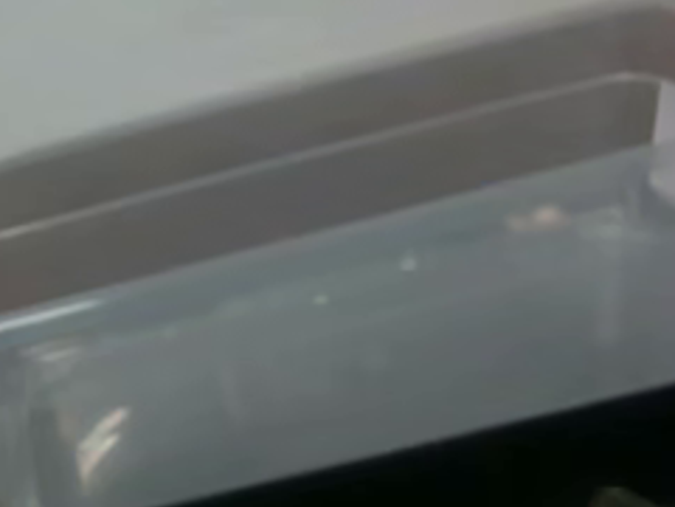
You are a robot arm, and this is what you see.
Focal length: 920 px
What's the depth of the surface at column 246, row 266 in this frame? A rough figure will do.
Answer:
11 in
Measure the straight-line distance from the surface at column 246, row 266 to the surface at column 502, row 325. A rough figure will do.
Answer:
4 in
What's the distance from my viewpoint to the surface at column 265, row 190? A rough figure will do.
Answer:
16 in
depth of the surface at column 563, row 446
A rough figure will do.
Answer:
12 in
Find the depth of the surface at column 603, row 105. A rough figure will do.
Answer:
17 in
What's nearer the camera in this picture, the surface at column 502, row 325 or the surface at column 125, row 77?
Answer:
the surface at column 502, row 325
Is the separation between the surface at column 1, row 243 and the camera under 10 in? Reply YES or NO.
Answer:
NO
